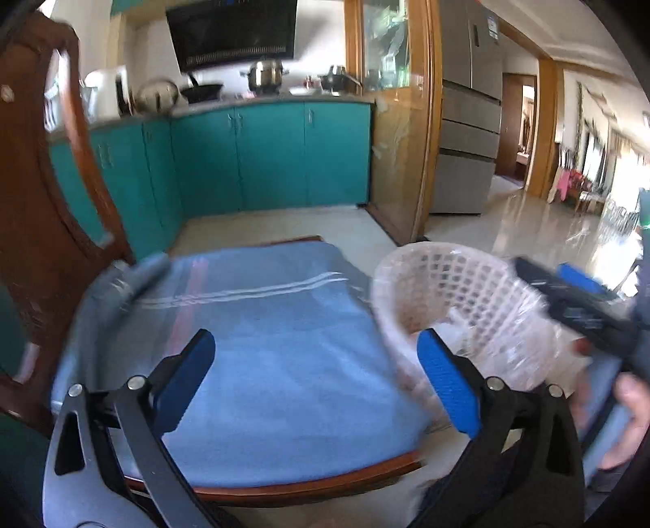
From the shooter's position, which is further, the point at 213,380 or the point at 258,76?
the point at 258,76

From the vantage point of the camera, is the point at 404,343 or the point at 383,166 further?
the point at 383,166

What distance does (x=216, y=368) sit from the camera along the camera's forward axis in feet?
0.804

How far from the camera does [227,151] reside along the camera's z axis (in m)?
1.366

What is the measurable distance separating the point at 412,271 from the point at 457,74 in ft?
5.444

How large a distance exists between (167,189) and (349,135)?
117.2 cm

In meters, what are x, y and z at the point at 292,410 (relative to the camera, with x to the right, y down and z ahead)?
(-0.021, 0.141, 0.204)

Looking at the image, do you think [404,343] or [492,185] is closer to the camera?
[404,343]

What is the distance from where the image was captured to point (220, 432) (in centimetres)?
18.0

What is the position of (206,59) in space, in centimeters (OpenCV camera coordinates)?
(-82.4, -153.6, 129.3)

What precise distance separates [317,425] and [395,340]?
0.354 feet

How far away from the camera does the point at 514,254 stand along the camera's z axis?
1280mm

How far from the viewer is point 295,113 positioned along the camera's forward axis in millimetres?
1314

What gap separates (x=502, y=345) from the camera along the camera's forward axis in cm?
30.3

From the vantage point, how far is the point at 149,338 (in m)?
0.274

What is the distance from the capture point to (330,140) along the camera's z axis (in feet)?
4.729

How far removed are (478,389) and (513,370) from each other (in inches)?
11.91
